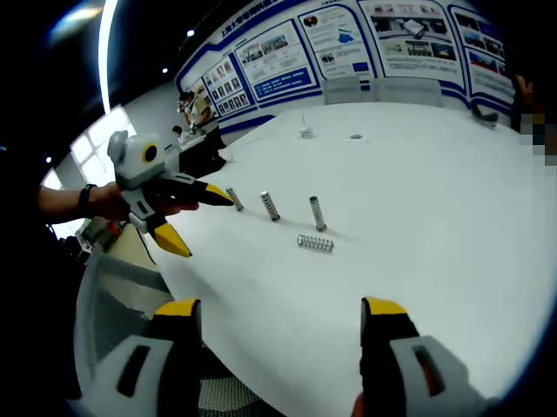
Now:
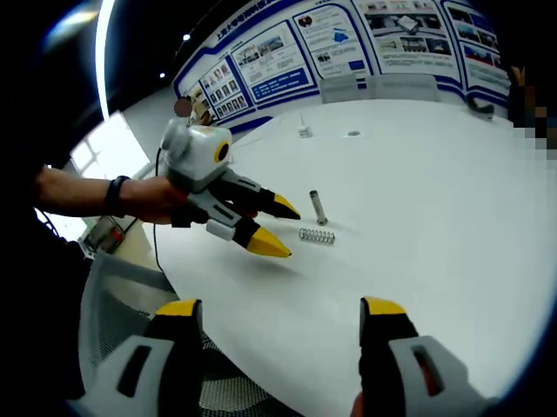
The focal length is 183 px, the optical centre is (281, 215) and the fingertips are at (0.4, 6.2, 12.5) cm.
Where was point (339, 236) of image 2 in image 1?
[338, 244]
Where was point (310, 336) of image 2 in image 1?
[306, 341]
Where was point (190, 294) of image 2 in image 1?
[186, 294]
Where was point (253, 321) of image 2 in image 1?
[250, 323]
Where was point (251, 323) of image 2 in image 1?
[247, 326]
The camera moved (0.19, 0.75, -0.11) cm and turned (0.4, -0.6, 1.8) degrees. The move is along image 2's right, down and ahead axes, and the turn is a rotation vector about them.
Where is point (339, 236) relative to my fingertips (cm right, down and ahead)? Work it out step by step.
In image 1: (338, 244)
Lens distortion: small
Corrected for the turn = (338, 244) rotated by (-0.4, 0.6, -1.8) degrees = (341, 244)
Disparity in y = 244 − 236 = 8 px, too small to triangulate
Depth ≈ 24.5 cm
Right of the camera ≈ 8.1 cm
Down from the camera ≈ 3.0 cm
From the fingertips = (right, down, depth) − fingertips = (8.1, 3.0, 24.5) − (0.4, 6.2, 12.5) = (7.7, -3.2, 12.0) cm
Between the fingers? no
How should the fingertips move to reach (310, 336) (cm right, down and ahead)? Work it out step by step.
In image 1: (306, 341)
Lens distortion: too large to triangulate
Depth ≈ 16.0 cm
Right of the camera ≈ 3.0 cm
Down from the camera ≈ 12.8 cm
From the fingertips = (right, down, depth) − fingertips = (3.0, 12.8, 16.0) − (0.4, 6.2, 12.5) = (2.6, 6.6, 3.5) cm
Between the fingers? no
